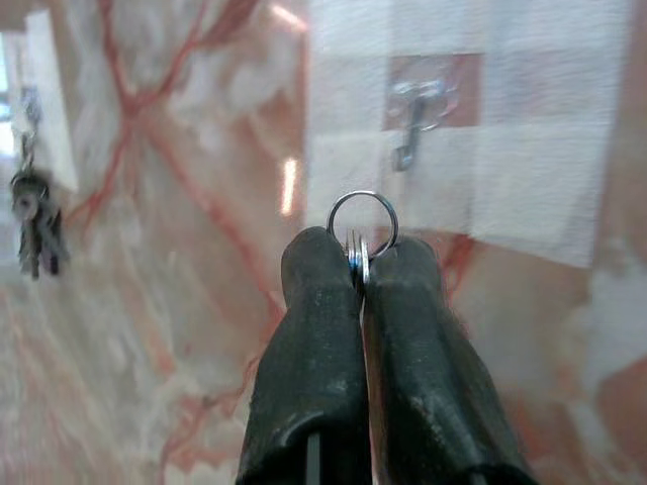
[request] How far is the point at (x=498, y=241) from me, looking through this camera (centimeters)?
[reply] 12.8 cm
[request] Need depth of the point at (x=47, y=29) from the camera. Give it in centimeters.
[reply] 25.1 cm
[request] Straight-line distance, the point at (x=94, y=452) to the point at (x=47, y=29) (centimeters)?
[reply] 34.0 cm
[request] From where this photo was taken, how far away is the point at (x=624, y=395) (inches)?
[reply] 4.7 in
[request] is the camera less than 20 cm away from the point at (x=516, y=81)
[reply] yes
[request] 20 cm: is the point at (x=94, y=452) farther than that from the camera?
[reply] yes
